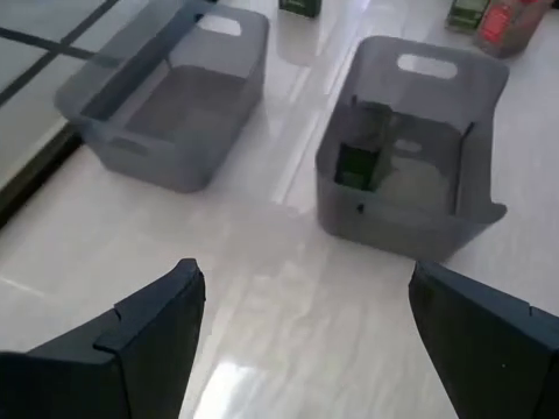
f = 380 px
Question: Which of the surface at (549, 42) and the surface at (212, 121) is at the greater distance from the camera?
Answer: The surface at (549, 42).

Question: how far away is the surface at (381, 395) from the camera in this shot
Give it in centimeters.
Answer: 27.0 cm.

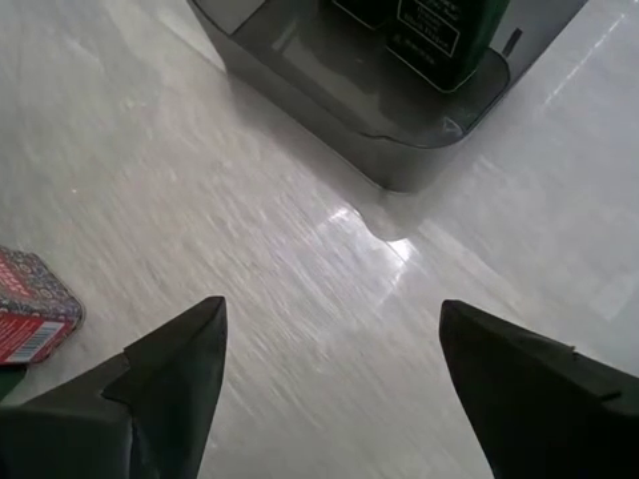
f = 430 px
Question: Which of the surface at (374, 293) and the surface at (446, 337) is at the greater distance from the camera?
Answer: The surface at (374, 293).

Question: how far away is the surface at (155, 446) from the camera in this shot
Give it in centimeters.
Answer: 6.3 cm.

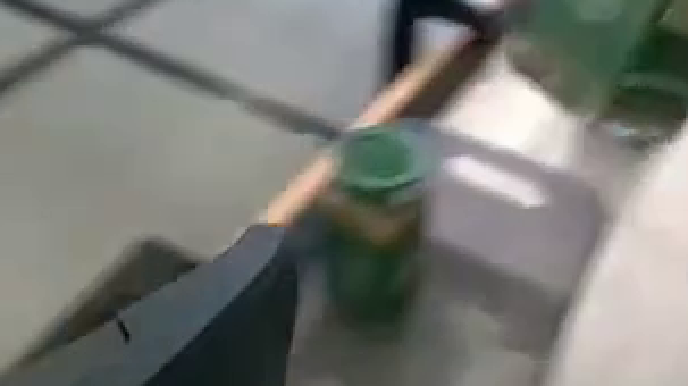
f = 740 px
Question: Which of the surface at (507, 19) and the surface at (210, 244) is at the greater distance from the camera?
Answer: The surface at (210, 244).

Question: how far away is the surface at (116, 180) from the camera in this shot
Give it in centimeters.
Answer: 169.3 cm.

